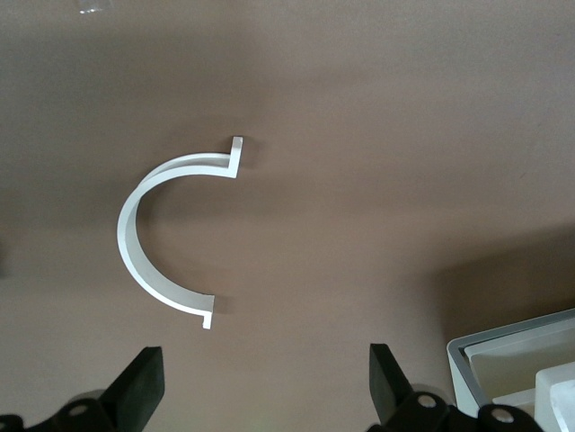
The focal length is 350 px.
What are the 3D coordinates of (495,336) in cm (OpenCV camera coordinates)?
(24.3, 13.8, 40.9)

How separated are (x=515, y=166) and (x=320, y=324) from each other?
0.250 meters

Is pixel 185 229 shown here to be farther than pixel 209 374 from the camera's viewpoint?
No

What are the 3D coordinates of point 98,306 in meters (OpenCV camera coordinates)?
(-0.200, 0.090, 0.360)

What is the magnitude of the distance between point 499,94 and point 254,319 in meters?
0.312

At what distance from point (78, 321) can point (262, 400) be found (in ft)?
0.811

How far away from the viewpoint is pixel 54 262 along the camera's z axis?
0.329 meters

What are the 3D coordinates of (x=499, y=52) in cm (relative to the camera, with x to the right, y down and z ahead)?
(15.7, -12.5, 25.9)

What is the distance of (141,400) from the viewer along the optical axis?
0.424 feet

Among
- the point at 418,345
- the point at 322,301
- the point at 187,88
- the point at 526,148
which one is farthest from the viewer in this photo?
the point at 418,345

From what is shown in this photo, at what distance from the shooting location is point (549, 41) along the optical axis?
257 mm

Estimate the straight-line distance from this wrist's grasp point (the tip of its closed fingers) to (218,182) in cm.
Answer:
17.2

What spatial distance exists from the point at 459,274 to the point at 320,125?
0.737ft

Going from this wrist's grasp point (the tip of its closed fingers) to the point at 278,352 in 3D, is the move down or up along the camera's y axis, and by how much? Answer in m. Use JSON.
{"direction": "down", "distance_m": 0.095}

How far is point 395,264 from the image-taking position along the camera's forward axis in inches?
14.02

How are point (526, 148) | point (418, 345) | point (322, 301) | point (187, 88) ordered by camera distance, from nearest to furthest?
point (187, 88) → point (526, 148) → point (322, 301) → point (418, 345)

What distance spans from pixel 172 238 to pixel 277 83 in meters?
0.169

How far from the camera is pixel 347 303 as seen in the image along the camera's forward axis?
0.380 meters

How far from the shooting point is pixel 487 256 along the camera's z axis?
35.9 centimetres

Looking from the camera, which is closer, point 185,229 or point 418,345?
point 185,229

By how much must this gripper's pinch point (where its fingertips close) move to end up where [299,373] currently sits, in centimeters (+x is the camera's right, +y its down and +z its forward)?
(2.2, 12.9, 27.1)

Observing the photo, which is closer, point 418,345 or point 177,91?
point 177,91

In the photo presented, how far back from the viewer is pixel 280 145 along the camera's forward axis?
28.5 cm

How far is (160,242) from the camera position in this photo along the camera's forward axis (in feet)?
1.068

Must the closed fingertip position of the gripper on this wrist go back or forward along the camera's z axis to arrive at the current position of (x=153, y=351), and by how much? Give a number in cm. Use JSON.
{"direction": "back", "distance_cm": 2.2}

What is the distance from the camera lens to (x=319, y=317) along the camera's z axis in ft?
1.274

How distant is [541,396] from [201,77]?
35.0 cm
